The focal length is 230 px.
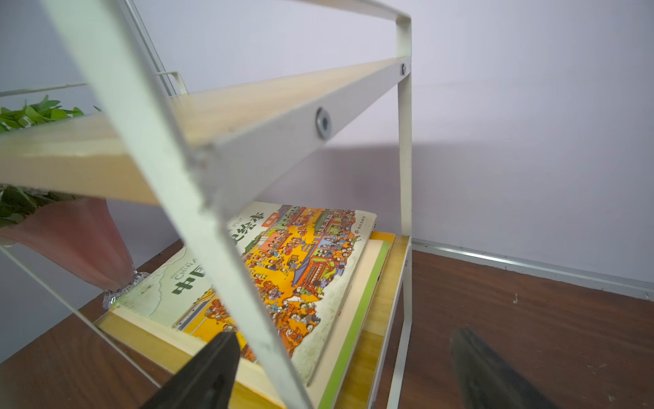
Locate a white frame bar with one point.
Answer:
[226, 248]

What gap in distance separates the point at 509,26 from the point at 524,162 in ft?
0.569

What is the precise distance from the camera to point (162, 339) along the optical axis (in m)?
0.204

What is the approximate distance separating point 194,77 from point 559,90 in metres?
0.708

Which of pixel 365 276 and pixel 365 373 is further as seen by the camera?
pixel 365 276

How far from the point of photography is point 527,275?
404mm

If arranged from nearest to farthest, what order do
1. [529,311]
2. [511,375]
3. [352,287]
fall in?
[511,375], [352,287], [529,311]

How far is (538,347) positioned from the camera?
31.2cm

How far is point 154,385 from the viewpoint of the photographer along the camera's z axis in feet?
1.148

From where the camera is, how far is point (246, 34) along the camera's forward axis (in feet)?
1.479

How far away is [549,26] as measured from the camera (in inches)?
10.63

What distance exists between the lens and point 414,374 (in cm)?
30.9

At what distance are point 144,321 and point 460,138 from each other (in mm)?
462

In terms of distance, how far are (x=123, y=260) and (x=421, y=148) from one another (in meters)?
0.619

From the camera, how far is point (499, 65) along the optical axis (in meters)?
0.307

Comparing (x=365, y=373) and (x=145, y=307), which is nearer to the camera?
(x=365, y=373)

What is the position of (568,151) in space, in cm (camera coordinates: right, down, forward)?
(32.8, -6.6, 31.5)

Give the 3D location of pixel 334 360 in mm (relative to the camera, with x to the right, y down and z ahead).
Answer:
(3, 114, 178)
